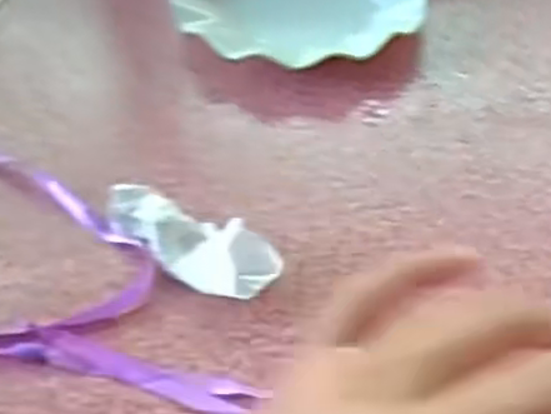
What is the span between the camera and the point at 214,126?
1.808 ft

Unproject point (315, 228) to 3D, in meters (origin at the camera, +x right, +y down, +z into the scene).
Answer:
(0.023, 0.012, 0.477)

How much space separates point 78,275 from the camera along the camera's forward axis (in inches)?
18.19

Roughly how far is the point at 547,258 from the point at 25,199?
301 millimetres

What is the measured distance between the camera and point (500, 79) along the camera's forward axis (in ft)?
1.860

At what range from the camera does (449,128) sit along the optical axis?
53.1 centimetres

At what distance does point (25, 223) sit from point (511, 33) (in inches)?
14.32

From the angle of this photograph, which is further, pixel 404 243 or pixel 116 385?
pixel 404 243

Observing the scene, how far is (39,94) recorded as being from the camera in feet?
1.905

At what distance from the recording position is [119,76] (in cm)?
59.7

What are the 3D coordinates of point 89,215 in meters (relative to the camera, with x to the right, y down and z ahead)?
(-0.104, 0.005, 0.487)

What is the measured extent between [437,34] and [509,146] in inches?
5.20

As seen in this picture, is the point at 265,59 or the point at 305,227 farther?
the point at 265,59

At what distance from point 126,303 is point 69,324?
2.9cm

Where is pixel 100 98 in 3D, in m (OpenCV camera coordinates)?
(-0.117, -0.074, 0.580)

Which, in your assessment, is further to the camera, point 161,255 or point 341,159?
point 341,159

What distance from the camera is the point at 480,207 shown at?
19.10 inches

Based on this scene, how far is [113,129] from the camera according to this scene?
554 millimetres

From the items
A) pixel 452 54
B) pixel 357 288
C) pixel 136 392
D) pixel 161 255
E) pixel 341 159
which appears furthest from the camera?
pixel 452 54

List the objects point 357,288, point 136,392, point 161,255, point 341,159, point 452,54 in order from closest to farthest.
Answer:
point 357,288
point 136,392
point 161,255
point 341,159
point 452,54

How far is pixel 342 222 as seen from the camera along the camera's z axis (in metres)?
0.477

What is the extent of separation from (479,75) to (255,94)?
157mm

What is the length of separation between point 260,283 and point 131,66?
0.784 feet
